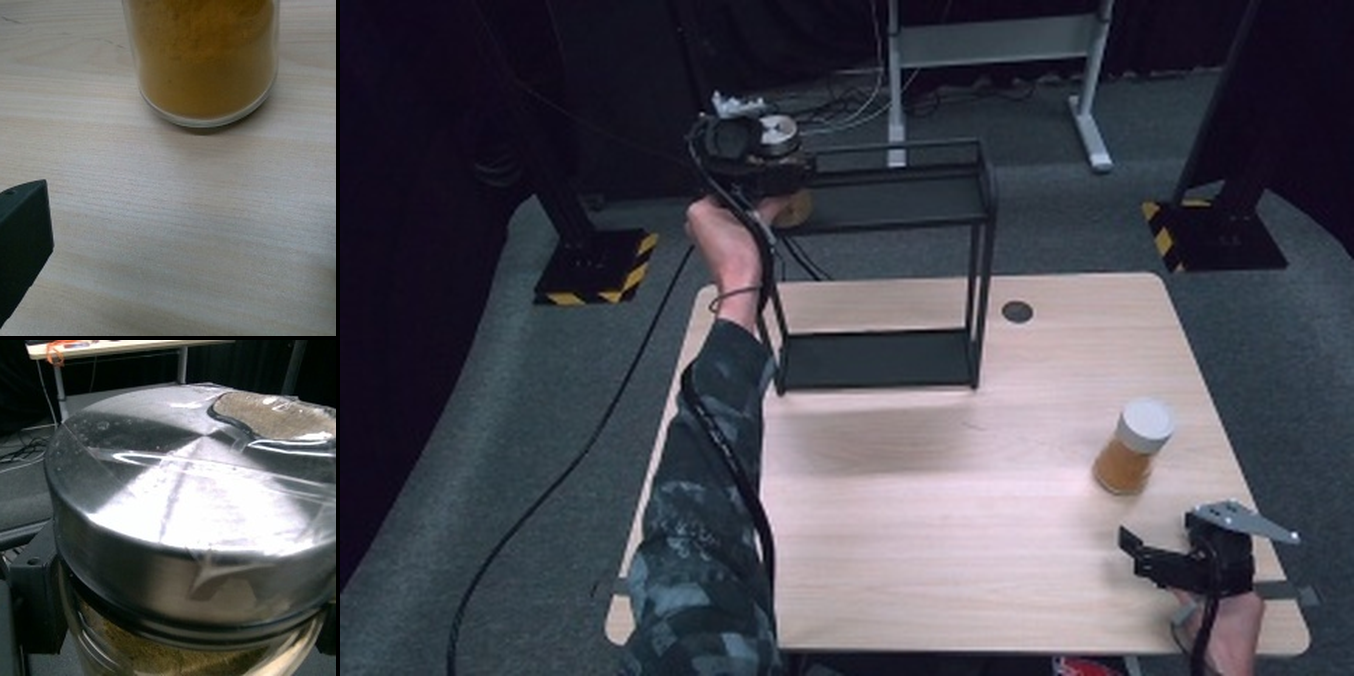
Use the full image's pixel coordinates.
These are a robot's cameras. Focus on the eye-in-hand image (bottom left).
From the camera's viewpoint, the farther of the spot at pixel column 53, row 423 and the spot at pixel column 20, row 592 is the spot at pixel column 53, row 423.
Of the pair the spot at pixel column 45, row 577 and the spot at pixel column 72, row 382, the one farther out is the spot at pixel column 72, row 382.
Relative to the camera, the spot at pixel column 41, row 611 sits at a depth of 2.9 inches.
